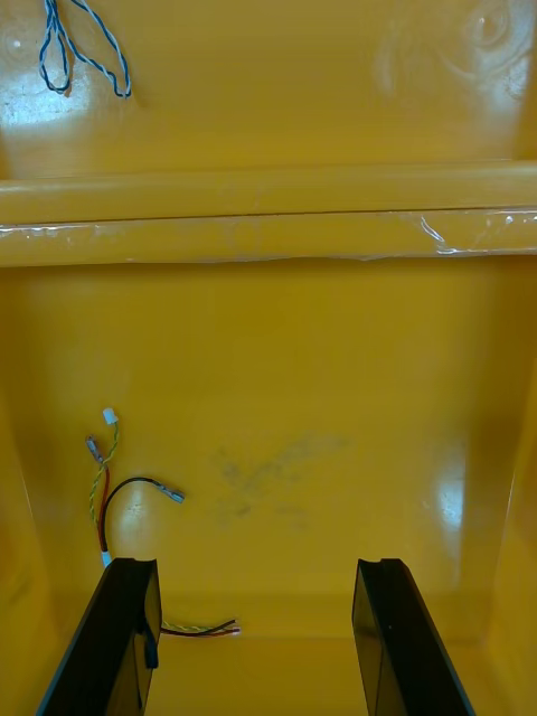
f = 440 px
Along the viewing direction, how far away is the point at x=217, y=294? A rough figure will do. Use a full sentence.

The distance from the camera to the point at x=217, y=294 comes out to 0.23 m.

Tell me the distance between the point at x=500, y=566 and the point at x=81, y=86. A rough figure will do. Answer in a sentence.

The Euclidean distance from the point at x=500, y=566 to the point at x=81, y=86 measures 0.36 m.

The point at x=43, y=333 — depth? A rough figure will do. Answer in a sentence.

Measured from the camera, the point at x=43, y=333 is 0.24 m away.

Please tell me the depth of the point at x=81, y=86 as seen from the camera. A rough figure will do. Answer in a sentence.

The range from the camera to the point at x=81, y=86 is 0.20 m.

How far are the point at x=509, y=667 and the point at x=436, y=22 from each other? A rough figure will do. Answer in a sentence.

Going straight from the point at x=509, y=667 to the point at x=436, y=22 covers 0.36 m.

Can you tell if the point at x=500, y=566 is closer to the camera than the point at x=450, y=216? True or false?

False.

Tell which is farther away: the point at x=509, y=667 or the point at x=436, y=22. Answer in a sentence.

Between the point at x=436, y=22 and the point at x=509, y=667, the one that lies farther from the camera is the point at x=509, y=667.

